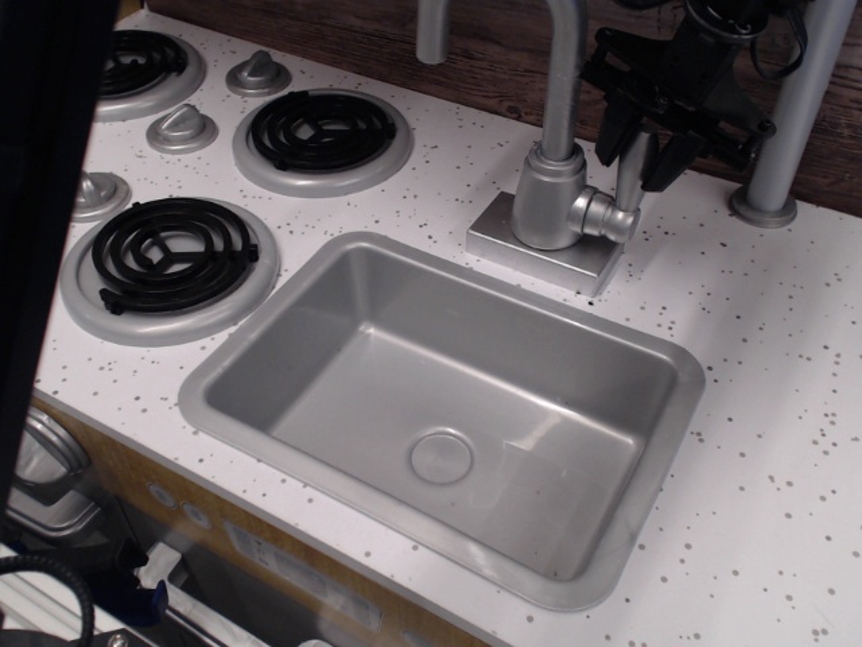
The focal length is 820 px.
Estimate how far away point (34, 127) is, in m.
0.137
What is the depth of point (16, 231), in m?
0.144
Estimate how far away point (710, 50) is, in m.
0.388
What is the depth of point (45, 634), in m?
0.261
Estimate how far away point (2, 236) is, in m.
0.142
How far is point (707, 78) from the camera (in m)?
0.398
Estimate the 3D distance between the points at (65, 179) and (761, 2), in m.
0.326
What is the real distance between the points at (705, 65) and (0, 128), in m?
0.343
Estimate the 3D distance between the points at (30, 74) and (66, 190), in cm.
2.2
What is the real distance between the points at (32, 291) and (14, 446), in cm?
3.6
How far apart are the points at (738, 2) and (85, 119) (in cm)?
31.4
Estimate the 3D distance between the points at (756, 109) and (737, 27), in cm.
5.8
